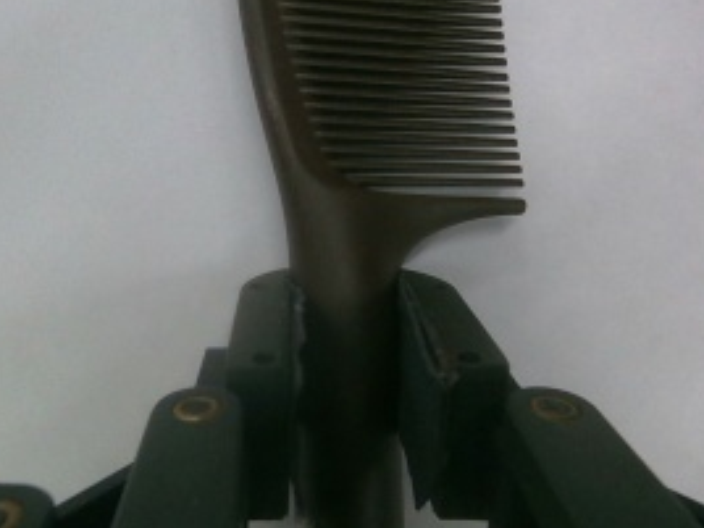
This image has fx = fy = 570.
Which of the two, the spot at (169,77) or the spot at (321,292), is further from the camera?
the spot at (169,77)
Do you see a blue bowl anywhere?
no
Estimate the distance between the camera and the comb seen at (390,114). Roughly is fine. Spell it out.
ninety-three millimetres
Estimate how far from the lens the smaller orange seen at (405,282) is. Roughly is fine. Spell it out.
no smaller orange visible
